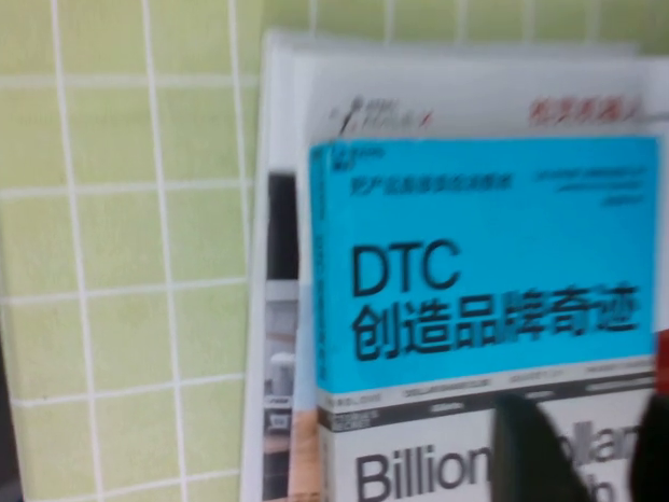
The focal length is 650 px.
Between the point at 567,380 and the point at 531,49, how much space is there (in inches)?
6.66

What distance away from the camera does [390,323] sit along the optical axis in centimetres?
28.5

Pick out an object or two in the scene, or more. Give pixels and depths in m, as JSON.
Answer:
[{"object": "book", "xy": [479, 263], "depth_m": 0.296}, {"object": "table", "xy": [129, 263], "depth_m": 0.306}]

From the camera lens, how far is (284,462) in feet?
0.994

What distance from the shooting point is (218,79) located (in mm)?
308

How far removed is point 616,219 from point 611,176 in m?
0.021

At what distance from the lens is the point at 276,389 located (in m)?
0.301

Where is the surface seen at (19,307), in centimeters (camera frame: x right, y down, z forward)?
(-14.3, 2.6, 29.6)

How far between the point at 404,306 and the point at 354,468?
74 millimetres

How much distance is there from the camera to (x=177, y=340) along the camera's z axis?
31.4 cm

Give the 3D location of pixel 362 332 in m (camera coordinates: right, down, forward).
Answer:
(0.012, 0.035, 0.281)

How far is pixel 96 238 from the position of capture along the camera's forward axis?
30.1 cm

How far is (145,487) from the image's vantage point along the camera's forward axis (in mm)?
315

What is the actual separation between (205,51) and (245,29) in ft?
0.070

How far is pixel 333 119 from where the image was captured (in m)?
0.298
